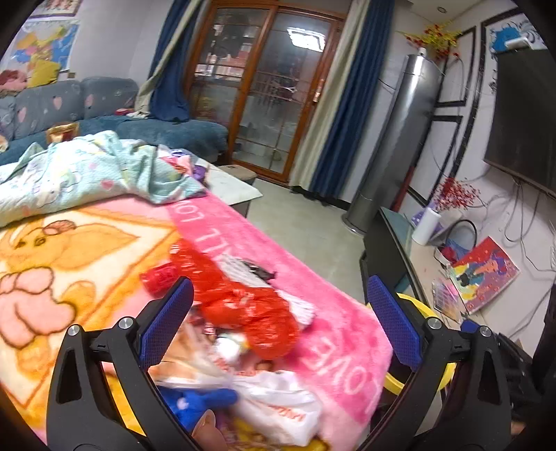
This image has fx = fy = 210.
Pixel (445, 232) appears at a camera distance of 0.99 m.
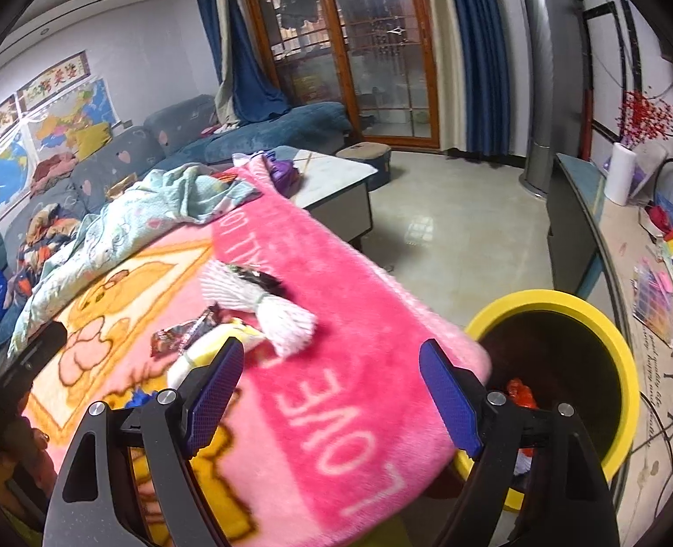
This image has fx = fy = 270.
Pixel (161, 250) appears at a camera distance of 0.45 m.
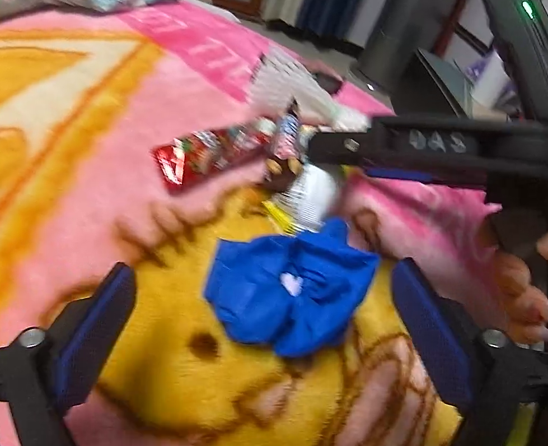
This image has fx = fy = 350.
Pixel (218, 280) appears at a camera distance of 0.15 m.
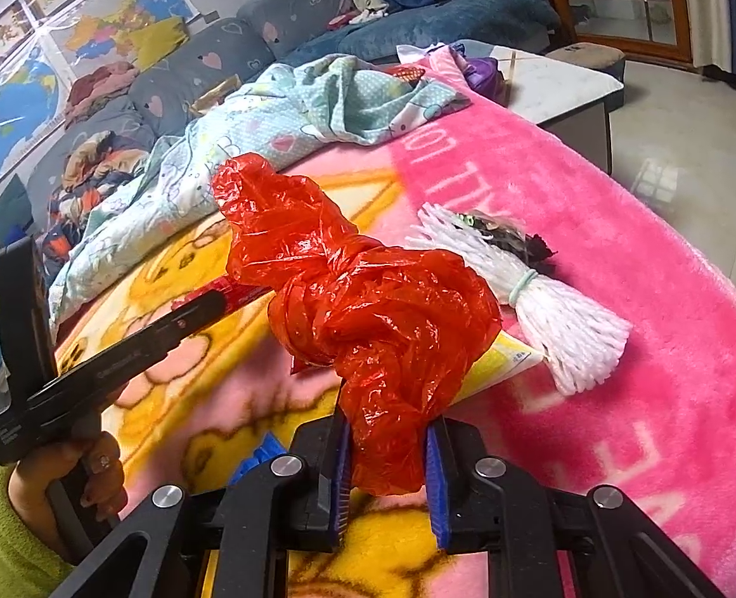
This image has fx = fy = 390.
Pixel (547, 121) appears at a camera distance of 0.62 m.
